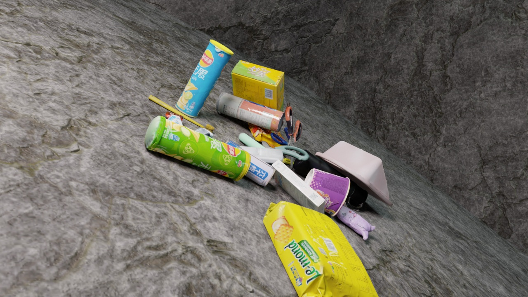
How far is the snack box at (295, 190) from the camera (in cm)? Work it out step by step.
Opposite edges: (271, 165), (324, 211)
True size parallel to the image plane ≈ 17.1 cm
Size in the image = √((324 - 271)² + (211 - 165)²) = 70 px
Focal length ≈ 380 px
Distance from the camera = focal length × true size / size in the image = 380 × 17.1 / 70 = 92.8 cm
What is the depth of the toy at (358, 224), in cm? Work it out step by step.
Opposite edges: (338, 211), (368, 234)
True size parallel to the image plane ≈ 9.8 cm
Size in the image = √((368 - 338)² + (234 - 211)²) = 38 px
Distance from the camera = focal length × true size / size in the image = 380 × 9.8 / 38 = 98.0 cm
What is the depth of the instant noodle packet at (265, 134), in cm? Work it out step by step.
Opposite edges: (249, 129), (287, 142)
True size parallel to the image plane ≈ 13.3 cm
Size in the image = √((287 - 249)² + (142 - 129)²) = 40 px
Distance from the camera = focal length × true size / size in the image = 380 × 13.3 / 40 = 126.3 cm
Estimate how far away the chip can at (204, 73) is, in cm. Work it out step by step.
Opposite edges: (222, 44), (185, 114)
True size parallel to the image plane ≈ 21.8 cm
Size in the image = √((222 - 185)² + (114 - 44)²) = 79 px
Distance from the camera = focal length × true size / size in the image = 380 × 21.8 / 79 = 104.9 cm
